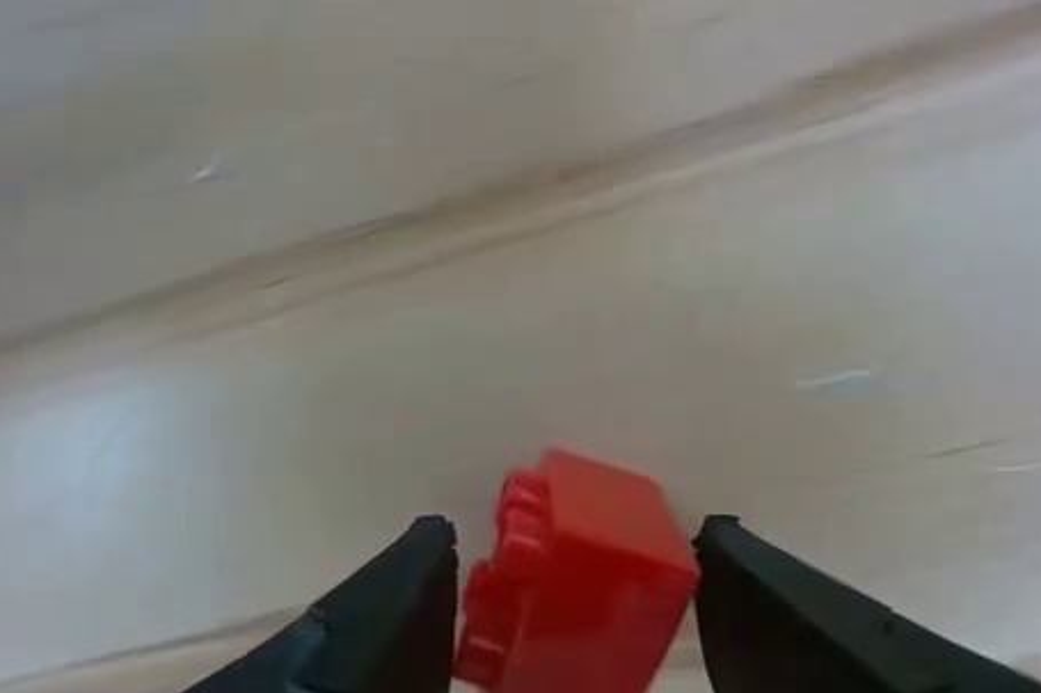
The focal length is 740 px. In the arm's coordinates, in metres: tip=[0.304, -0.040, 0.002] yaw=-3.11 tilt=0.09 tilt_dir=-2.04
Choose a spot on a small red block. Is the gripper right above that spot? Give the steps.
Small red block: pixel (573, 604)
Where the gripper would land: (578, 547)
Offset right in the image ≈ -0.003 m
Offset up in the image ≈ 0.000 m
Image right, in the arm's axes = (cos(yaw), sin(yaw)) = (cos(-3.11), sin(-3.11)) = (-1.000, -0.032)
Image up, in the arm's axes = (-sin(yaw), cos(yaw)) = (0.032, -1.000)
Move = offset right · image right + offset up · image up = -0.003 · (-1.000, -0.032) + 0.000 · (0.032, -1.000) = (0.003, 0.000) m
Goal = tip + move = (0.304, -0.040) + (0.003, 0.000) = (0.307, -0.040) m
Length of the move = √(0.003² + 0.000²) = 0.003 m
Lined up (within 0.02 m)? 0.003 < 0.02, so yes
